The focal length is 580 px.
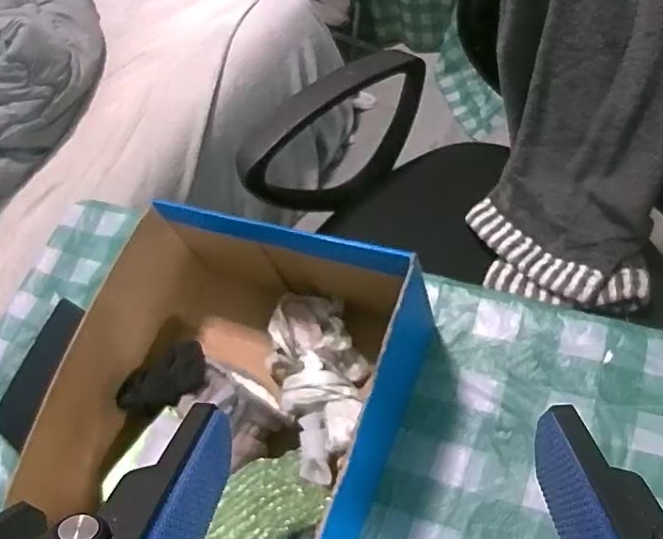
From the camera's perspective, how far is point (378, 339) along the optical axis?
0.45m

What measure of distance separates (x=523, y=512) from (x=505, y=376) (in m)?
0.10

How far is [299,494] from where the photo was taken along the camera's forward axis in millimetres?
362

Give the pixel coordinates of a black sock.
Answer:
(165, 375)

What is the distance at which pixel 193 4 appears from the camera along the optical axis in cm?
126.4

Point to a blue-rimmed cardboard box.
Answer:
[400,377]

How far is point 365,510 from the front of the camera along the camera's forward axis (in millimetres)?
380

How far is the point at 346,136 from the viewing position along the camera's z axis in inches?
59.26

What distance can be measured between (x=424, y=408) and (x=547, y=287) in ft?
1.01

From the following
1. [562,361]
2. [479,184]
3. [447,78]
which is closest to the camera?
[562,361]

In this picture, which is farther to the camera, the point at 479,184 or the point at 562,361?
the point at 479,184

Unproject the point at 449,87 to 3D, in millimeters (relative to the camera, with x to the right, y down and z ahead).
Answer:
(319, -504, 1526)

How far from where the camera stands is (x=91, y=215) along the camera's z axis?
62.1cm

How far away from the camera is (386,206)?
0.79 m

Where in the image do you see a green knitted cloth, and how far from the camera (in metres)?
[259,514], 0.354 metres

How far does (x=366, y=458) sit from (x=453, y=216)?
0.47m

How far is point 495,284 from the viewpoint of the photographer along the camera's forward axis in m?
0.68

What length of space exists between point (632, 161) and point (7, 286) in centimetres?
103.5

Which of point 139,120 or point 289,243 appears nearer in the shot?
point 289,243

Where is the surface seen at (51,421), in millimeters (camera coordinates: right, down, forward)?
(-209, 111, 385)
